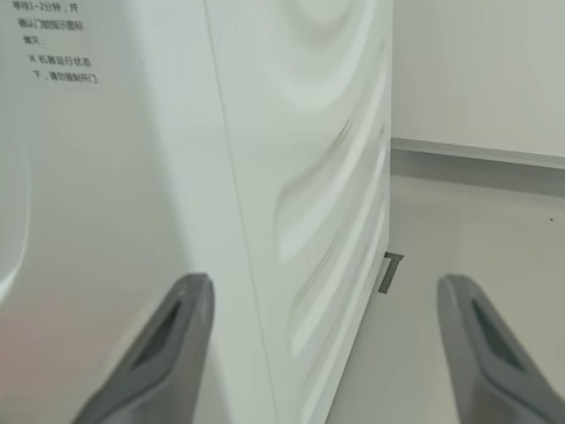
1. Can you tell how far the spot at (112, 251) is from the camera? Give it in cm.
~28.4 cm.
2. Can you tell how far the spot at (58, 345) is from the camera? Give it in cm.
~34.9 cm.
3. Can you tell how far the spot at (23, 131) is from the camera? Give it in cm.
~25.7 cm.
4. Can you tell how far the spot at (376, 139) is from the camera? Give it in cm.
~65.3 cm.
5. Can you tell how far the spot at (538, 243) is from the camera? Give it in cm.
~79.7 cm.
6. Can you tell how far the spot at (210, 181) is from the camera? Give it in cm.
~27.9 cm.
